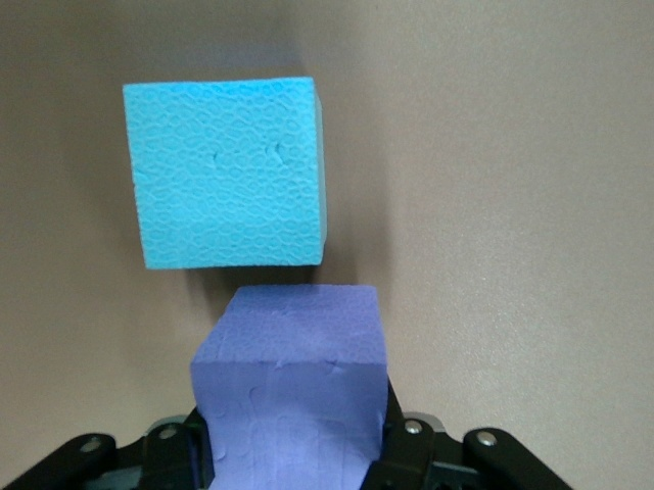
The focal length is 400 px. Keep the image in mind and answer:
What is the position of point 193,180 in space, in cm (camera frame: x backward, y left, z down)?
(-12.6, 4.3, -2.1)

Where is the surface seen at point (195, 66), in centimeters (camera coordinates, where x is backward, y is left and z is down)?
(-18.0, 6.1, -8.3)

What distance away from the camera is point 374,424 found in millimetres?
112

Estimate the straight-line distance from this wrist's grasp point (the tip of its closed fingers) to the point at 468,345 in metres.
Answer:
0.085

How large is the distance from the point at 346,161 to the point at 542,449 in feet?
0.574

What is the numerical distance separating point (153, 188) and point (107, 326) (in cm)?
12.0

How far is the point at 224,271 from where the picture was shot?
19.5cm

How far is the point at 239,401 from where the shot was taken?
11.2 cm

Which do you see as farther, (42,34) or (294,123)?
(42,34)

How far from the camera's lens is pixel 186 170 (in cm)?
12.6

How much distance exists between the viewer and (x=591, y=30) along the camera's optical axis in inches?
6.35

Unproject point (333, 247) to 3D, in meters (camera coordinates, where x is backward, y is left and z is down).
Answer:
(-0.189, -0.002, 0.000)

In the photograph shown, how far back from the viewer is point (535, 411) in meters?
0.196

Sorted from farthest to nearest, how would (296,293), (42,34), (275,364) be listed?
1. (42,34)
2. (296,293)
3. (275,364)

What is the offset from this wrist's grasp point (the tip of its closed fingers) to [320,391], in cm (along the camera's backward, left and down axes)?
(5.4, -0.8, -1.9)

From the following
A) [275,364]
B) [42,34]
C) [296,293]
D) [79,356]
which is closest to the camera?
[275,364]

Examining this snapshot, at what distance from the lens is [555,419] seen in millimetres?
195

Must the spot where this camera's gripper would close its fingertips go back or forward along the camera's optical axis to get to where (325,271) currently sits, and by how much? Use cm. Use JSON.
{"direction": "forward", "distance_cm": 2.8}

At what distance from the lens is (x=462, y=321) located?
0.625ft

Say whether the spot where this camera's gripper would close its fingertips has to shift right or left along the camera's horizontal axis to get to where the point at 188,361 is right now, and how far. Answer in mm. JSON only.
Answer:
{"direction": "left", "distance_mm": 65}

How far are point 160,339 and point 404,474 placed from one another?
161mm

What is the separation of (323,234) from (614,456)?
19.0cm

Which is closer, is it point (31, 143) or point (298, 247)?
point (298, 247)

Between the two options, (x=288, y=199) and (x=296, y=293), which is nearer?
(x=288, y=199)

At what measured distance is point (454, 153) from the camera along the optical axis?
176 millimetres

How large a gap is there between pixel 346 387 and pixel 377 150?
4.31 inches

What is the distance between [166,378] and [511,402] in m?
0.180
